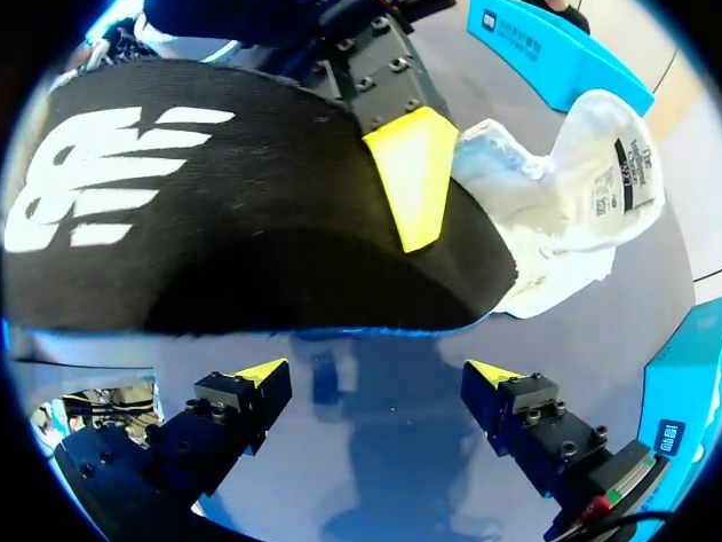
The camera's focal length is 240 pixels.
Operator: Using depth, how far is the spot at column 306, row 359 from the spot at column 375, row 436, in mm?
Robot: 90 mm
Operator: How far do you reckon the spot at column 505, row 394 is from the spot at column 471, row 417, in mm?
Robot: 140 mm
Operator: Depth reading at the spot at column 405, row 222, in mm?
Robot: 63 mm
